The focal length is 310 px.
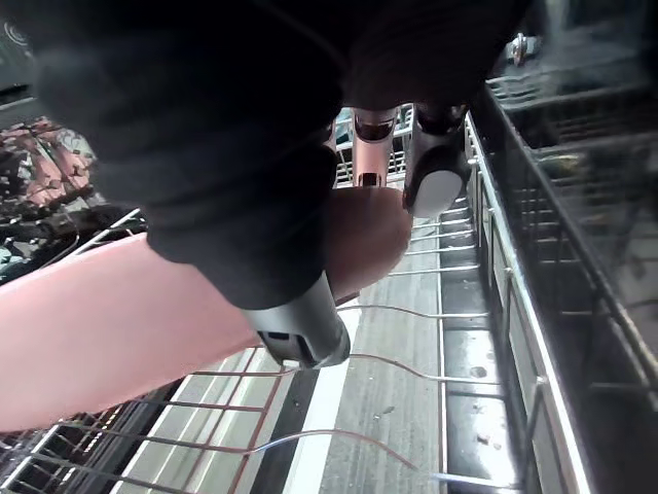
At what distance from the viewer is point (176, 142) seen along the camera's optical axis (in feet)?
0.171

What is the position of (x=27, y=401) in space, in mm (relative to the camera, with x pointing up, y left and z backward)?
(-35, 73, -76)

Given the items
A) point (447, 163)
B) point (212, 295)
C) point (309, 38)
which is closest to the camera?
point (309, 38)

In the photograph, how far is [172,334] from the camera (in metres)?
0.072

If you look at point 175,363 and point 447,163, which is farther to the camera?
point 447,163

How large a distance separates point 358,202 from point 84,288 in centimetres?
7.9

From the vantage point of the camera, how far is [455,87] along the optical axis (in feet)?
0.214

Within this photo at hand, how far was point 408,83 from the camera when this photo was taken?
66 millimetres

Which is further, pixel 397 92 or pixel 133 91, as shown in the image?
pixel 397 92

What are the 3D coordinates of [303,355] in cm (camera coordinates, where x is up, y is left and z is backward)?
(-2.4, 0.4, -7.7)

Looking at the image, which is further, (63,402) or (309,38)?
(63,402)

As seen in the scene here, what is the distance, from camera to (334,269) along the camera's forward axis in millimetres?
95

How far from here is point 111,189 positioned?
0.203ft

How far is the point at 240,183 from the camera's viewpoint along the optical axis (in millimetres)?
50

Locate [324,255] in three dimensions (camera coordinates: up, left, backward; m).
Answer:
(0.001, -0.001, -0.070)

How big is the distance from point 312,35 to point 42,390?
3.83 inches

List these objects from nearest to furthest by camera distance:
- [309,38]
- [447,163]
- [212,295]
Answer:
1. [309,38]
2. [212,295]
3. [447,163]

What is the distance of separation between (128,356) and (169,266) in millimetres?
24

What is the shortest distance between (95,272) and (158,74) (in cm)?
4.5

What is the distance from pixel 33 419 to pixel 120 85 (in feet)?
0.286

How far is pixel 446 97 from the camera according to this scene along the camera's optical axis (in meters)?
0.067

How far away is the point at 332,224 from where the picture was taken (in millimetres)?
95
